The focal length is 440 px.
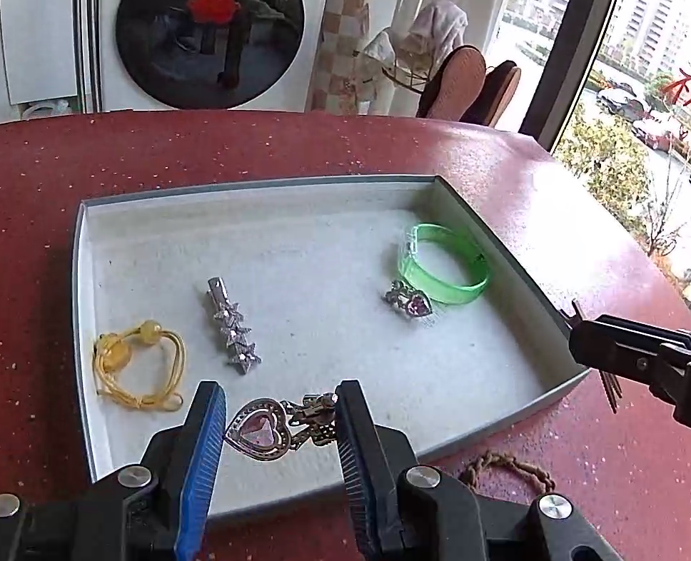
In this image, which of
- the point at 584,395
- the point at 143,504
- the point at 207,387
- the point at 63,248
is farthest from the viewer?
the point at 584,395

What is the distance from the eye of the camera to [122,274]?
0.833 feet

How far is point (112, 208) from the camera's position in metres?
0.257

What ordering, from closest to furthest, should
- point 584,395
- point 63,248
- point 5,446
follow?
point 5,446 → point 63,248 → point 584,395

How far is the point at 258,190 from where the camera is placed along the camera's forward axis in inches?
12.01

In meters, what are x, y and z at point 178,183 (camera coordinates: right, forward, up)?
(-0.136, 0.339, 0.081)

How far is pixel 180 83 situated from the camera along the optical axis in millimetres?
1041

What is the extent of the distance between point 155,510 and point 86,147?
0.388 metres

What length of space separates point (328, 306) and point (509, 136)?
1.546 feet

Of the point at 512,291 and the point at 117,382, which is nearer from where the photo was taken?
the point at 117,382

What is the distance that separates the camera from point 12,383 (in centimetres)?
18.6

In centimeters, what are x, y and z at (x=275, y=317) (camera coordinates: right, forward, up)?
(-4.1, 26.1, -2.3)

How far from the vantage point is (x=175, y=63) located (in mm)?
987

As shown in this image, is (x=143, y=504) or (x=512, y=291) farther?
(x=512, y=291)

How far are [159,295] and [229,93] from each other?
3.406ft

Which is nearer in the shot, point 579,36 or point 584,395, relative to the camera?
point 584,395

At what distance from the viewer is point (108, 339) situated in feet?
0.693

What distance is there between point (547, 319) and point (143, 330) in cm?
26.3

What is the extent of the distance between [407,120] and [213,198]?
33.4cm

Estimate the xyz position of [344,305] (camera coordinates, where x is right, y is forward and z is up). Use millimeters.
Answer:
(-1, 282, -16)

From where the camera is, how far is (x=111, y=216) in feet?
0.852

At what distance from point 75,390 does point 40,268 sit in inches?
4.06

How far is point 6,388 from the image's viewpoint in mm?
182
